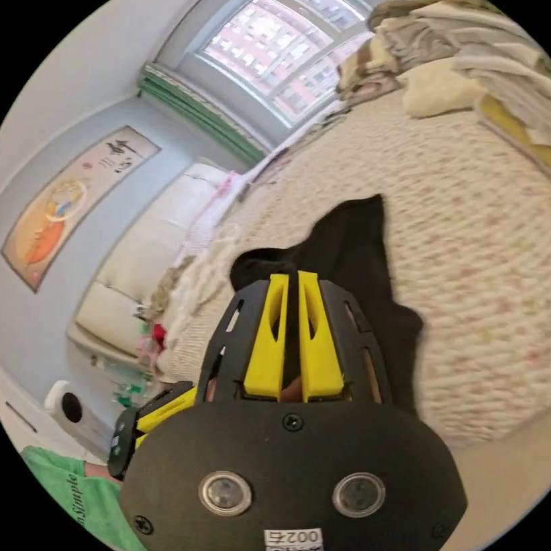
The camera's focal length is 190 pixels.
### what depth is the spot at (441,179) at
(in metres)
It's 0.186 metres away.

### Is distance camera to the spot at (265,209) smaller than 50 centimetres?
No

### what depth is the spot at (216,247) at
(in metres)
The depth is 0.866 metres.

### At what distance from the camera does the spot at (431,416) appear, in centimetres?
I'd estimate 10.6 centimetres.

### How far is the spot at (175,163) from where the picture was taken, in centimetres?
Looks like 221.0 centimetres.

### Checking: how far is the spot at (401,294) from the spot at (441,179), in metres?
The distance is about 0.193 metres.

